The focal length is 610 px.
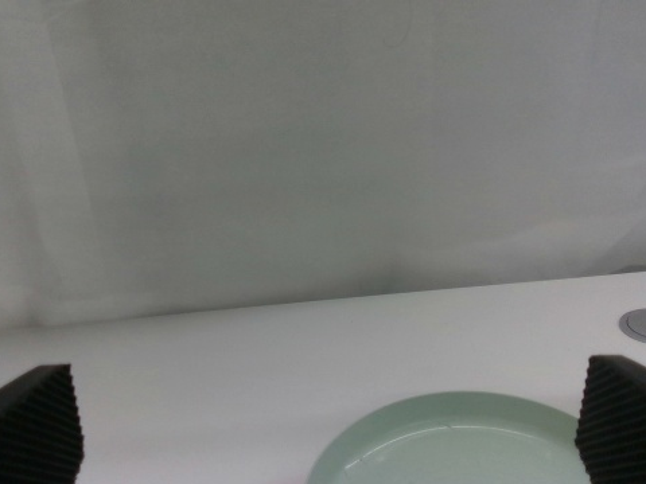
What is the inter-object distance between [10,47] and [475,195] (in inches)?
17.88

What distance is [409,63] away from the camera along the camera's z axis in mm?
558

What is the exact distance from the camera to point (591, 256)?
2.110 feet

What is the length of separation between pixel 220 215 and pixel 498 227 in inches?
11.09

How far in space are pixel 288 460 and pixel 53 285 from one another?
355 millimetres

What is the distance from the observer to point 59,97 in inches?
21.83

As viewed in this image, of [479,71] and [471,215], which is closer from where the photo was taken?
[479,71]

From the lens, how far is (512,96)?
575 millimetres

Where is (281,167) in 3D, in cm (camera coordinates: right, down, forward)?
(-4.0, -7.3, 58.9)

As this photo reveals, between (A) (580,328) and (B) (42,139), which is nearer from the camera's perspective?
(A) (580,328)

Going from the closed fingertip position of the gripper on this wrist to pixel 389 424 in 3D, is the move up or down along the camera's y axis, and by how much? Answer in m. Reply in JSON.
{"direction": "down", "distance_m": 0.090}

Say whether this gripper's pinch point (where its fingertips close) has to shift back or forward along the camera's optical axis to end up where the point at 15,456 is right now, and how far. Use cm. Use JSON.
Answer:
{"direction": "back", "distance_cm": 2.4}

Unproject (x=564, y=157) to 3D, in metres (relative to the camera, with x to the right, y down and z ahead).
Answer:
(0.234, -0.082, 0.602)

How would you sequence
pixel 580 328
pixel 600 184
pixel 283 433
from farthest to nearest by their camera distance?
pixel 600 184 → pixel 580 328 → pixel 283 433

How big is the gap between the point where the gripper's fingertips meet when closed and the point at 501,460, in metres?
0.297

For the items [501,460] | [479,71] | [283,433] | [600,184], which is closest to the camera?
[501,460]

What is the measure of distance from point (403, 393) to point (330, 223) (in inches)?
8.25

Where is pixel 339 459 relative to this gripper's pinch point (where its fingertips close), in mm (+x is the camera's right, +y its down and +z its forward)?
(8, 106, 269)

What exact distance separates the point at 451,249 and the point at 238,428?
299mm

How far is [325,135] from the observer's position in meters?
0.579

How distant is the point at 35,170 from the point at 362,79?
324 mm

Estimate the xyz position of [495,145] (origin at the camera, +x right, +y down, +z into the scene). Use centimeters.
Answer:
(16.6, -9.2, 59.2)

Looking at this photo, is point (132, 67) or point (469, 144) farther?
point (469, 144)

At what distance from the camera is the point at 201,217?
603 mm

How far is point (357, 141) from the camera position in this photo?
582mm

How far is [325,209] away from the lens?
0.607 meters

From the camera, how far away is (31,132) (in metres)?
0.566
